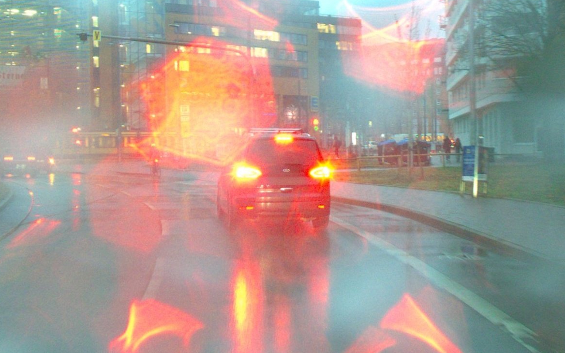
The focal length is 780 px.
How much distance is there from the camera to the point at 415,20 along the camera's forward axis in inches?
1087

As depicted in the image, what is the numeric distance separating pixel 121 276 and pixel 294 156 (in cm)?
453

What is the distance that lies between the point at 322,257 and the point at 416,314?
239 inches

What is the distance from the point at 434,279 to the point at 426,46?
19.0 metres

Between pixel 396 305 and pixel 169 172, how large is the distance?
40766 millimetres

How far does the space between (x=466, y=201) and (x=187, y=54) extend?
3064cm

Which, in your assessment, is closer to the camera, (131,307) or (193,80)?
(131,307)

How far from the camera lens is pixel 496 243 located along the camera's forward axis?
12184 millimetres

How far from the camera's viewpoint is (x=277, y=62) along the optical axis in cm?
1341

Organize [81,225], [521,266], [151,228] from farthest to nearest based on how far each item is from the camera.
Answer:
[81,225]
[151,228]
[521,266]

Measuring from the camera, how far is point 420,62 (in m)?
27.5

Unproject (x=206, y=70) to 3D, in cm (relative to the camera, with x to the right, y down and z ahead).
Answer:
(-455, -609, 4742)

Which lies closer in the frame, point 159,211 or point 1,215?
point 1,215

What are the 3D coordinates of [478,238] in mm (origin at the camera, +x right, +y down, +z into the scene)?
(3325, 1007, 13124)

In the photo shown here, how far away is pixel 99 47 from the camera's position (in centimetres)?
3120

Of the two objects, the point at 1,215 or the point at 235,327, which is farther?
the point at 1,215

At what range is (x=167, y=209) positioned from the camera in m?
47.5

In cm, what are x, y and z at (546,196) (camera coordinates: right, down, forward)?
(642, 48, 1859)

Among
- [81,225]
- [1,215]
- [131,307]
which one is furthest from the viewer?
[81,225]

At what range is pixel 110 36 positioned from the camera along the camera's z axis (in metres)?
31.3

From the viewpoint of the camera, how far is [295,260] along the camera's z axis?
43.6 feet

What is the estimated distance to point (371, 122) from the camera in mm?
13416

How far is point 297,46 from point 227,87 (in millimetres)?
34664
